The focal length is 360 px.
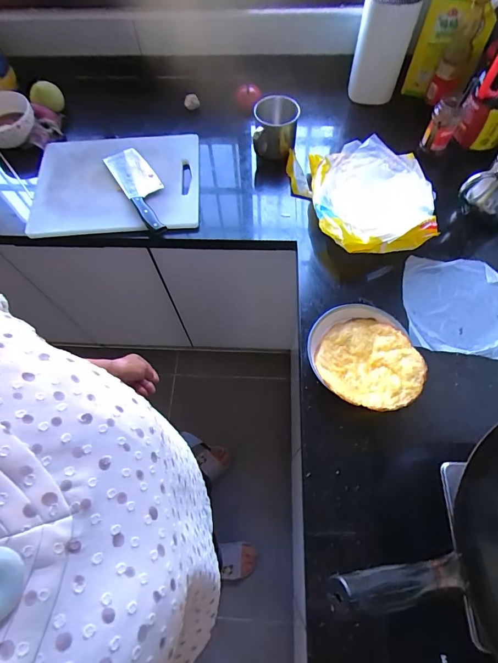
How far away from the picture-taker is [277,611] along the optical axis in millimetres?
1114

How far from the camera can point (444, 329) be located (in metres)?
0.695

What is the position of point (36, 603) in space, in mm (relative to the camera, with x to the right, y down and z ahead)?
(-92, 118, 157)

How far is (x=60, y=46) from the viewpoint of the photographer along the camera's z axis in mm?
918

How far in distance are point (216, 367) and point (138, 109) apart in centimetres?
91.3

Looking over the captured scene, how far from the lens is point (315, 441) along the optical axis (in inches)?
24.27

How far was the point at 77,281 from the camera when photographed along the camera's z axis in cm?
97.5

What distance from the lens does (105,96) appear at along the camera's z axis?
1038 mm

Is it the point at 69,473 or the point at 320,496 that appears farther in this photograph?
the point at 320,496

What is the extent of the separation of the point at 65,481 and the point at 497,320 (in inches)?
30.55

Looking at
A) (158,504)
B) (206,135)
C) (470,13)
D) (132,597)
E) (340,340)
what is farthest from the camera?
(206,135)

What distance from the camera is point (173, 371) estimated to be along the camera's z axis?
4.696ft

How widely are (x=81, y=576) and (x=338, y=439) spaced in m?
0.502

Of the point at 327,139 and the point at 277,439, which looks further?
the point at 327,139

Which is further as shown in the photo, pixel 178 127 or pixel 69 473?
pixel 178 127

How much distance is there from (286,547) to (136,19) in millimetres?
1520

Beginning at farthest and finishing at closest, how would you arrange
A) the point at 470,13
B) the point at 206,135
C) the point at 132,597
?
the point at 206,135 → the point at 470,13 → the point at 132,597

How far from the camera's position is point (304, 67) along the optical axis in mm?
1046

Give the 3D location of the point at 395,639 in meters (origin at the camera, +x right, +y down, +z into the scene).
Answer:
(0.205, 0.432, 0.509)

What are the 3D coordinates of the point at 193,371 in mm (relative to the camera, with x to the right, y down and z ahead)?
(-220, 159, 1449)

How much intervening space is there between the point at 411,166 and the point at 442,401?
52.2 cm

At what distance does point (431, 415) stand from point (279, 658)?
0.912 m

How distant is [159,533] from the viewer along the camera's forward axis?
0.707 feet
